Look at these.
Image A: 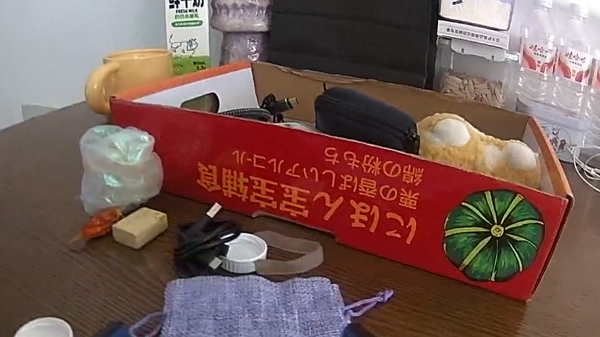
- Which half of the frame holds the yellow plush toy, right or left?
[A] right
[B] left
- A
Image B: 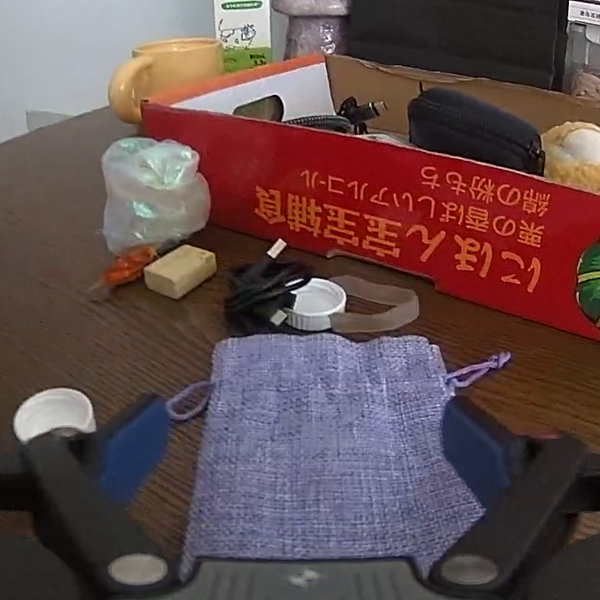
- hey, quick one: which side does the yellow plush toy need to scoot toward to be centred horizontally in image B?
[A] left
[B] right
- A
